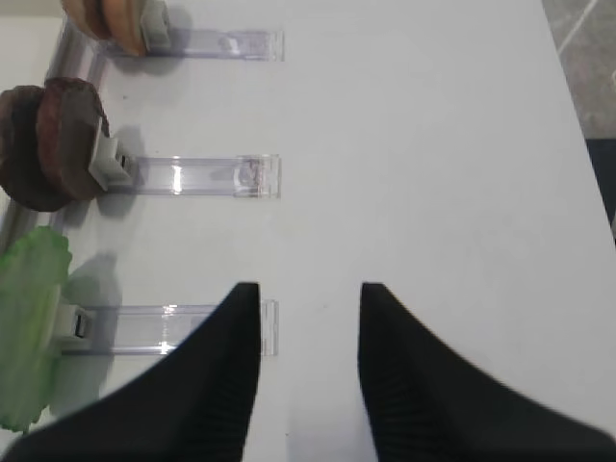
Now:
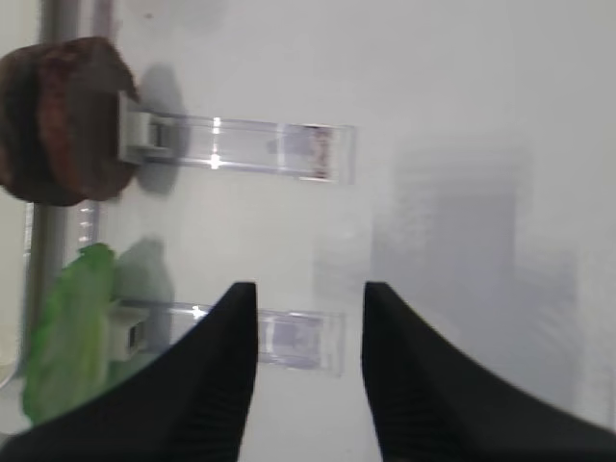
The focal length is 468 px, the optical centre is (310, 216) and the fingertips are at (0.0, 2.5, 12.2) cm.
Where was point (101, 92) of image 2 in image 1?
[85, 122]
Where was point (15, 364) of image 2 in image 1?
out of view
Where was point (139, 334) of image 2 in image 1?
[84, 329]
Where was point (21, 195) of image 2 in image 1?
[6, 183]
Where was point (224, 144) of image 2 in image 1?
[176, 176]
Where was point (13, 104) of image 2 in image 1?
[18, 112]
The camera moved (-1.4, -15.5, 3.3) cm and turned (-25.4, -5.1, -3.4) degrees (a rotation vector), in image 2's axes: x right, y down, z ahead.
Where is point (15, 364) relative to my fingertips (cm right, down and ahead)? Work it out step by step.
Same point in image 1: out of view, so can't triangulate
Estimated depth ≈ 30.2 cm
Right of the camera ≈ -18.8 cm
Down from the camera ≈ 9.4 cm
From the fingertips = (right, down, depth) − fingertips = (-18.8, 9.4, 30.2) − (0.0, 2.5, 12.2) = (-18.8, 6.9, 18.0) cm
Between the fingers? no
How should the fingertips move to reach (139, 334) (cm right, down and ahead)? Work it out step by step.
Same point in image 1: (84, 329)
Lens distortion: small
With the camera's turn undone = (84, 329) rotated by (25.4, 5.1, 3.4) degrees = (134, 106)
Shift in y = 106 − 334 = -228 px
Pixels from centre = 106 − 216 = -110 px
Depth = (focal length × move down − pixels from centre × move ahead) ÷ shift = (468 × (-15.5) − (-110) × 3.3) ÷ (-228) = (-7254 − (-363)) ÷ (-228) = -6891 ÷ (-228) = 30.2 cm
Right of the camera = (x − centre x) × depth ÷ focal length = (139 − 310) × 30.2 ÷ 468 = -11.0 cm
Down from the camera = (y − centre y) × depth ÷ focal length = (334 − 216) × 30.2 ÷ 468 = 7.6 cm
From the fingertips = (right, down, depth) − fingertips = (-11.0, 7.6, 30.2) − (0.0, 2.5, 12.2) = (-11.0, 5.1, 18.0) cm
Between the fingers? no
